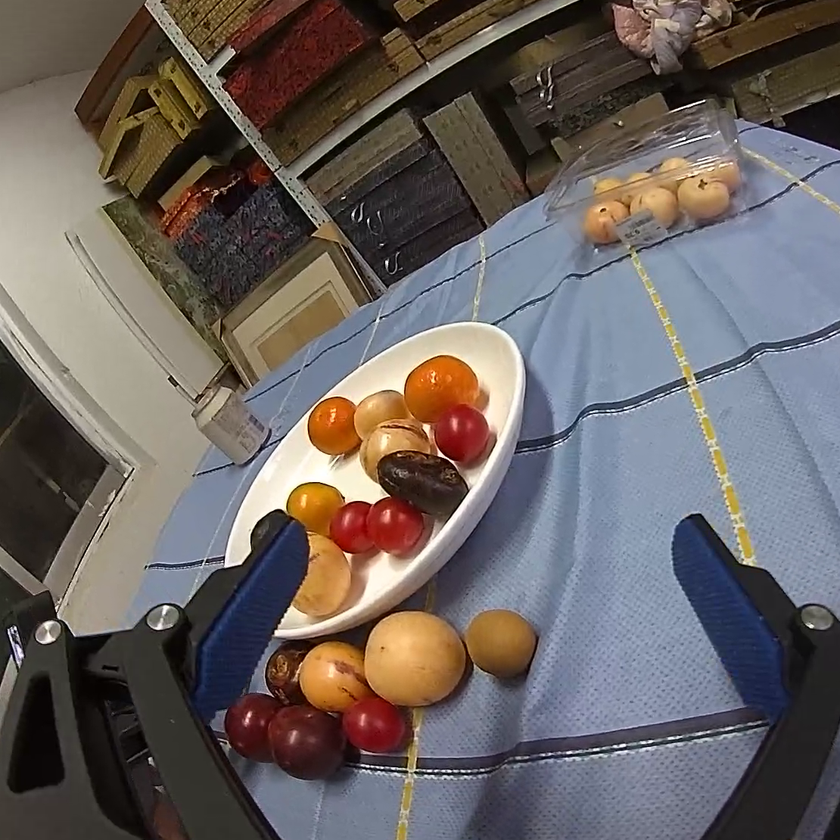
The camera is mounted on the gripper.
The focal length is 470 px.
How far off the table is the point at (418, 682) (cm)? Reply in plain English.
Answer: The point at (418, 682) is 2 centimetres above the table.
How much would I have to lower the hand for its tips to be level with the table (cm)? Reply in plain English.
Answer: The fingertips are 8 centimetres off the table.
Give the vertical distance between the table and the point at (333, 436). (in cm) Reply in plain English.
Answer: The point at (333, 436) is 3 centimetres above the table.
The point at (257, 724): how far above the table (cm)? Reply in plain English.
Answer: The point at (257, 724) is 3 centimetres above the table.
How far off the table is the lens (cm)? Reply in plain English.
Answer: The camera is 17 centimetres above the table.
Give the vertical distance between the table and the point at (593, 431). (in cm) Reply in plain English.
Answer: The point at (593, 431) is 0 centimetres above the table.
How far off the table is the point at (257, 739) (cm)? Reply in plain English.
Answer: Measured up from the table, the point at (257, 739) is at 3 centimetres.
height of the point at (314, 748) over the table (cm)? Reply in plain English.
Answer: Measured up from the table, the point at (314, 748) is at 3 centimetres.
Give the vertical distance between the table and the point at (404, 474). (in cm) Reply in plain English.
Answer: Measured up from the table, the point at (404, 474) is at 4 centimetres.
